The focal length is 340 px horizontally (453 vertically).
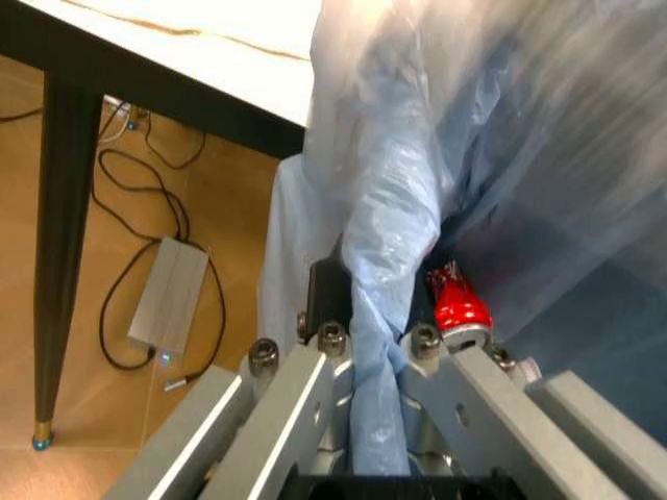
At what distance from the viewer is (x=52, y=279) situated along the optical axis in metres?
0.44

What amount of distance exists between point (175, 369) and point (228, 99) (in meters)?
0.77

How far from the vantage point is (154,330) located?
86.1cm

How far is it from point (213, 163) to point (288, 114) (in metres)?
1.05

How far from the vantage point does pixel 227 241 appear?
1126 millimetres

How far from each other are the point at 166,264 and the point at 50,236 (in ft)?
1.84

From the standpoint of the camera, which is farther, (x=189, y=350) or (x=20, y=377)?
(x=189, y=350)

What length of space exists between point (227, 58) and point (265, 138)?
0.05 metres

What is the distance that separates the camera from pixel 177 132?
1.22 meters

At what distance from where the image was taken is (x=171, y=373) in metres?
0.87

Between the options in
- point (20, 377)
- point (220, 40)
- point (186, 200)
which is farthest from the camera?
point (186, 200)

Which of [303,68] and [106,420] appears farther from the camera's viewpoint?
[106,420]

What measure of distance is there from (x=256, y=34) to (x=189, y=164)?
39.08 inches

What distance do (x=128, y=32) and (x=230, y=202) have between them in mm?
996

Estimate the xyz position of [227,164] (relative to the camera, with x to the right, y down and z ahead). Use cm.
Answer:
(-39.2, -25.6, 127.0)

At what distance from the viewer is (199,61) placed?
25.2cm

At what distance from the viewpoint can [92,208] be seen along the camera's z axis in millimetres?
952

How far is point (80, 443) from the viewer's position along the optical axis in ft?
2.38

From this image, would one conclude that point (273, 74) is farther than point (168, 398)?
No

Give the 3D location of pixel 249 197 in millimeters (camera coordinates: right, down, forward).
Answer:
(-305, -159, 1253)

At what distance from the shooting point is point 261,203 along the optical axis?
4.140 ft

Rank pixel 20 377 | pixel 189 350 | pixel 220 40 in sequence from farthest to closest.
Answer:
pixel 189 350, pixel 20 377, pixel 220 40

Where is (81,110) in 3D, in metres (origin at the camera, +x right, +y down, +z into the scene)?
(-0.230, -0.099, 0.306)
